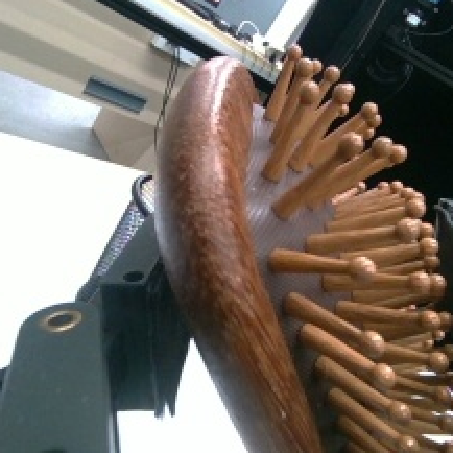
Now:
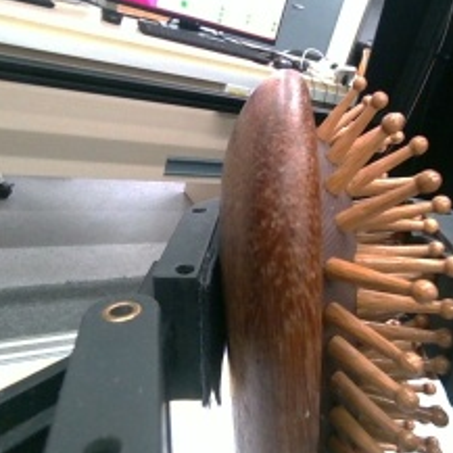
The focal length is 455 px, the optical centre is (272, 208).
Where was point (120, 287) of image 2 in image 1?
hidden
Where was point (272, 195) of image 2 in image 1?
moved
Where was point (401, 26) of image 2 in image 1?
[332, 18]
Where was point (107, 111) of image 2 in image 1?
[42, 8]
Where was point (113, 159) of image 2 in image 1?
[35, 60]
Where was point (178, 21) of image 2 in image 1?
out of view
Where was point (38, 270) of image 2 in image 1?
out of view
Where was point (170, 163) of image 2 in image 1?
[92, 83]
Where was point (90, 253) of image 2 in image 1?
out of view
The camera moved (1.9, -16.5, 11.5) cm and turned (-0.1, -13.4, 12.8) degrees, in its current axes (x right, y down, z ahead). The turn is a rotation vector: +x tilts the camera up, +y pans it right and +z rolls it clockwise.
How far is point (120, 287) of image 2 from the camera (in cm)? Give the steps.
Match in image 1: hidden, so can't triangulate
Estimated depth ≈ 146.1 cm
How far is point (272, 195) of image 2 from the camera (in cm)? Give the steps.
Match in image 1: it moved, so can't triangulate
Estimated depth ≈ 7.5 cm
